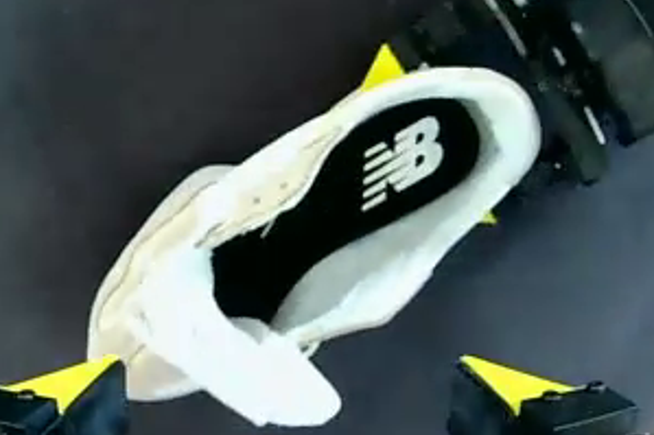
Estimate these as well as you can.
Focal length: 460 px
Left/right direction to push the insole to the shoe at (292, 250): left.
Considering only the image's vertical axis, the way the shoe lies from the insole is down.
